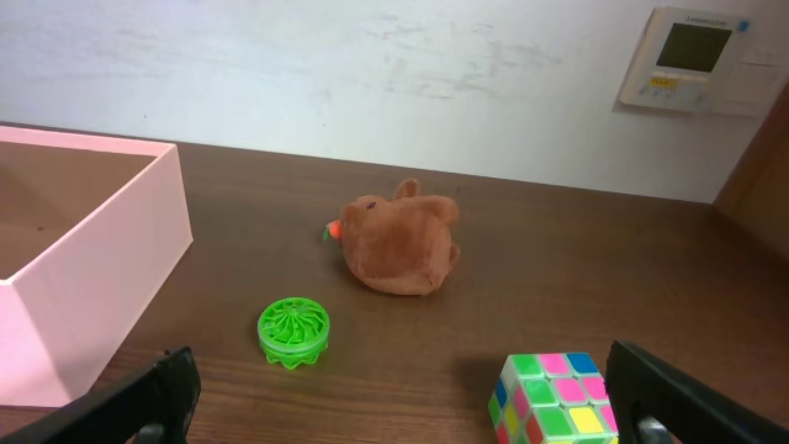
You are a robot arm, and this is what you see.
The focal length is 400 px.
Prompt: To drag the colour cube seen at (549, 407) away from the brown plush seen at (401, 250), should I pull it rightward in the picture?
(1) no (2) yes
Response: 2

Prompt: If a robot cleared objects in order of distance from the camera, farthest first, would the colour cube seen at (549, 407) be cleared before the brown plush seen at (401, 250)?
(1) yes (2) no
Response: 2

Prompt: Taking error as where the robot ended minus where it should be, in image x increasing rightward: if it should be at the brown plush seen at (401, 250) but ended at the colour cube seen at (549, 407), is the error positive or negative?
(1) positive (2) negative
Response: 1

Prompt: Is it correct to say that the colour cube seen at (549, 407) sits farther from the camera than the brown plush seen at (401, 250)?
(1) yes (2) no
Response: 2

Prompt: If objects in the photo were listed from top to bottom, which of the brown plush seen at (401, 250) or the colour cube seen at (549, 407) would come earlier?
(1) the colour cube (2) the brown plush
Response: 2

